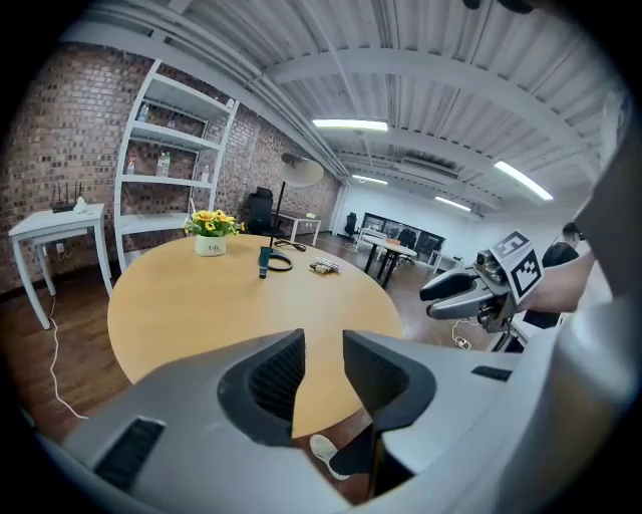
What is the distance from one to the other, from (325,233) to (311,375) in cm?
590.8

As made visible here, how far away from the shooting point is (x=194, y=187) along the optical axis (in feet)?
5.290

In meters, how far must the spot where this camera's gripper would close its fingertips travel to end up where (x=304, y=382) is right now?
0.207

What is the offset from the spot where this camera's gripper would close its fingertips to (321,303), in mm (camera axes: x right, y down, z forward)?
(-19, 107, 351)

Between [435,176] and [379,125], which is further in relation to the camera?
[435,176]

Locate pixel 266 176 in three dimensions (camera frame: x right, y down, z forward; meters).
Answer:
(-1.180, -1.544, 2.755)

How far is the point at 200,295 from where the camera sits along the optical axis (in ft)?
1.067

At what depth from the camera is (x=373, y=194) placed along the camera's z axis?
18.456ft

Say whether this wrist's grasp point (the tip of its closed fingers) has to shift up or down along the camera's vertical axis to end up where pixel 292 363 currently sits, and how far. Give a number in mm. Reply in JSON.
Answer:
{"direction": "down", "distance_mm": 21}

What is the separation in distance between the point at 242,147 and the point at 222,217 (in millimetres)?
2408

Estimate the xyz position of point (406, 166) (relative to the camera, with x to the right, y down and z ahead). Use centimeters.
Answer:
(211.6, -224.4, 333.4)

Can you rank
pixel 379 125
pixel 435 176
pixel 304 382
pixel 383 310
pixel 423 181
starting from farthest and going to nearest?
pixel 423 181, pixel 435 176, pixel 379 125, pixel 383 310, pixel 304 382

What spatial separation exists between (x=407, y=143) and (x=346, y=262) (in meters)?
3.040

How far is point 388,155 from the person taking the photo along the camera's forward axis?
3696 mm

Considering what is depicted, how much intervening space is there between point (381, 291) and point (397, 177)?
5.714 metres

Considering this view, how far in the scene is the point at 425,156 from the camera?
2.976 m

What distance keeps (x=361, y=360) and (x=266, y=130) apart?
11.172 ft

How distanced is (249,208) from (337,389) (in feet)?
9.630

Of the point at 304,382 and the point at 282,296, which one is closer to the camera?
the point at 304,382

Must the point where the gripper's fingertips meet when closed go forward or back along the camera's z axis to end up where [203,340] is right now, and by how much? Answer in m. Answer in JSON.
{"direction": "forward", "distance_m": 0.110}

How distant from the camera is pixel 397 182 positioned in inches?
199.90

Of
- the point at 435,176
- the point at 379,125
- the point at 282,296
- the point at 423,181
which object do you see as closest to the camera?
the point at 282,296

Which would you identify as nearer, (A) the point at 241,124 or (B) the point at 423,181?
(A) the point at 241,124

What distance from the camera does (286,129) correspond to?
261.8 centimetres

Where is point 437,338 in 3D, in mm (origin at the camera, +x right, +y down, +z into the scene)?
(1472, 1126, 1547)

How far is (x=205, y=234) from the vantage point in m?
0.495

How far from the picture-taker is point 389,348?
72 millimetres
